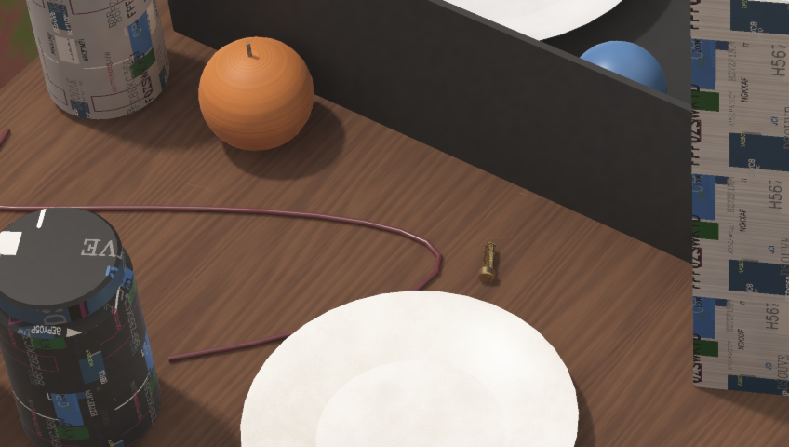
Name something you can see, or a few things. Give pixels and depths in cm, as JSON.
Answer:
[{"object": "bolt", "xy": [488, 264], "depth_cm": 157.7}]

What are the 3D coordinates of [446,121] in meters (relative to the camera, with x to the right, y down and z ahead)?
(0.029, -0.058, 1.626)

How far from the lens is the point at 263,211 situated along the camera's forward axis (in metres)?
1.624

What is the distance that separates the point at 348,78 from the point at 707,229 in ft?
1.012

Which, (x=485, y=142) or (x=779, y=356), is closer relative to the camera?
(x=779, y=356)

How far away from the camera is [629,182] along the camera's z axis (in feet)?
5.116

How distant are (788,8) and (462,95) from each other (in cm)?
33.0

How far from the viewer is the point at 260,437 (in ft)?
4.920

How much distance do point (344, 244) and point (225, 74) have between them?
119 mm

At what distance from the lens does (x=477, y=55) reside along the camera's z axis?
61.64 inches

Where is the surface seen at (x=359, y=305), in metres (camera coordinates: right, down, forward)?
(-0.019, 0.045, 1.553)

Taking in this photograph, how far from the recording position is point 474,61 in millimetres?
1572

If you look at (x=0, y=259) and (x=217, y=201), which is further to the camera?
(x=217, y=201)

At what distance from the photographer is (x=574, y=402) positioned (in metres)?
1.495

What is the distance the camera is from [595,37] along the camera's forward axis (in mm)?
1697

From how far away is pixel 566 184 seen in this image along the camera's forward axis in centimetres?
159.7

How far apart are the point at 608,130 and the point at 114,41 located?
29.7cm
